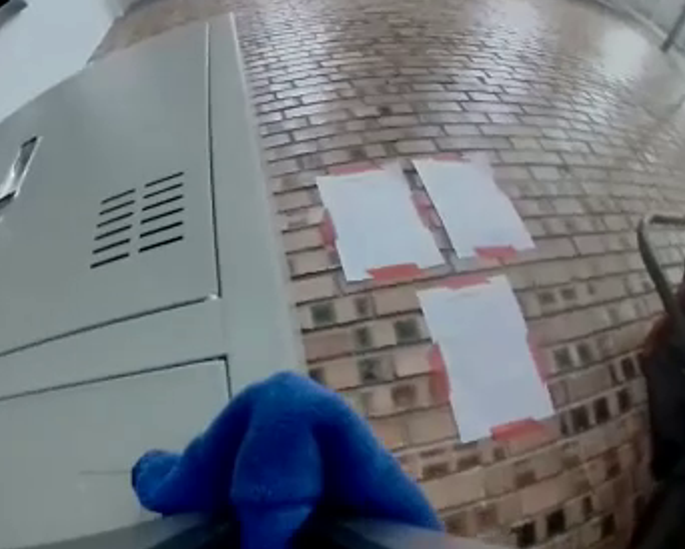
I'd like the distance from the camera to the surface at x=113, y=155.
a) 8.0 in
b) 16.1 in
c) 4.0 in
a) 8.0 in
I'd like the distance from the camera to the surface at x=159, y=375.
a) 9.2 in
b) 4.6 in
b) 4.6 in
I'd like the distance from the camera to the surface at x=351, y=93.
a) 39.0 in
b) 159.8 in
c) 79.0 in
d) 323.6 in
a) 39.0 in
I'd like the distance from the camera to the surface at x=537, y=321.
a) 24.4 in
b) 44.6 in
a) 24.4 in
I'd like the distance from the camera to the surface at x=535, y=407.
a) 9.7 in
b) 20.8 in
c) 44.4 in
b) 20.8 in
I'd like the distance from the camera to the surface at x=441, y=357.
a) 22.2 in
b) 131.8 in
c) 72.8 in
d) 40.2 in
a) 22.2 in
